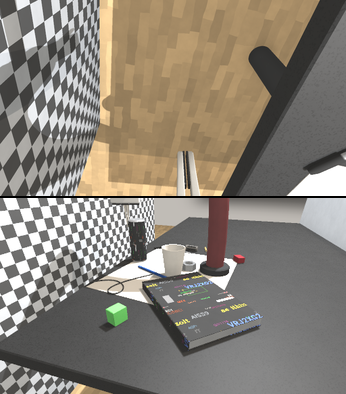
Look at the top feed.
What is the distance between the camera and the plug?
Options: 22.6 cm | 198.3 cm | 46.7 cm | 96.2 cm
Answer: 22.6 cm
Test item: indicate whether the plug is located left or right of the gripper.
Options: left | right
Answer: right
